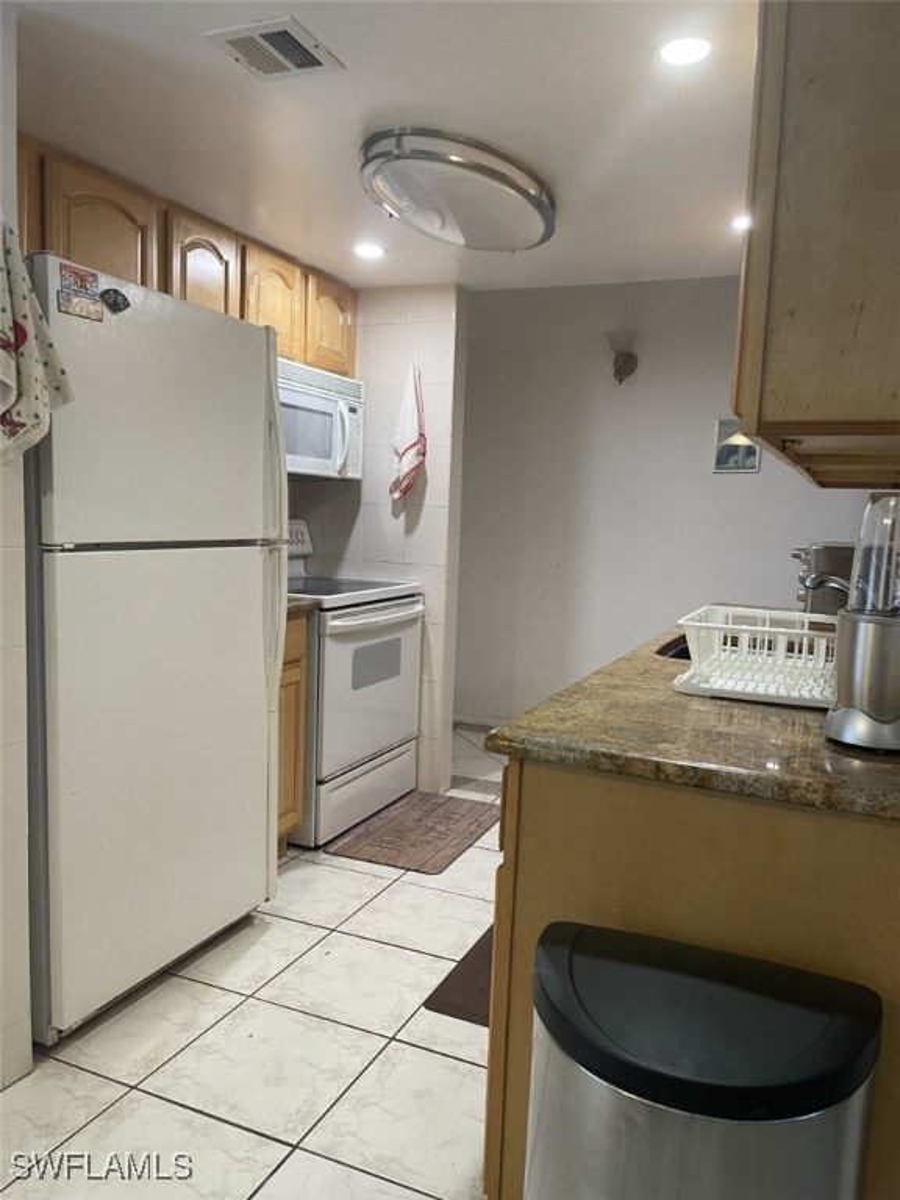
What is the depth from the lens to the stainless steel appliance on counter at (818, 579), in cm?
289.6
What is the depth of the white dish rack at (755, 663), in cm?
170.4
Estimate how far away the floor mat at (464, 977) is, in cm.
223.4
